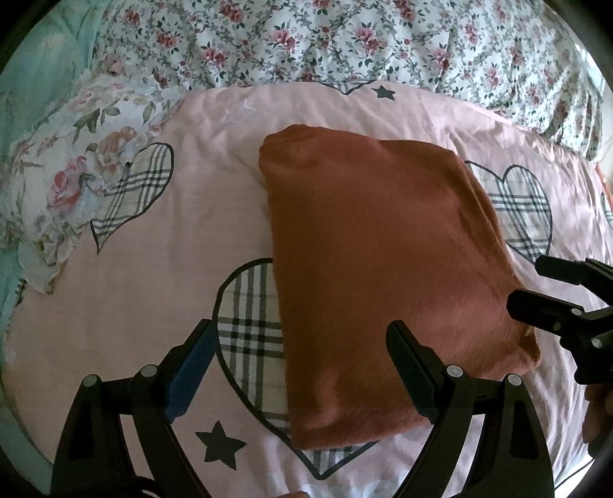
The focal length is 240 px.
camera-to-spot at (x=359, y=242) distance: 191 millimetres
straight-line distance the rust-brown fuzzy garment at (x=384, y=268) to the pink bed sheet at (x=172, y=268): 206 millimetres
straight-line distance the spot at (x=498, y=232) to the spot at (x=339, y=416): 230 millimetres
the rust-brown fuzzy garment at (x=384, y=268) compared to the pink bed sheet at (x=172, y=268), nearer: the rust-brown fuzzy garment
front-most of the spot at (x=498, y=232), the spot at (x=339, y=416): the spot at (x=339, y=416)
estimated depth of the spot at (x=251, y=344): 186 millimetres
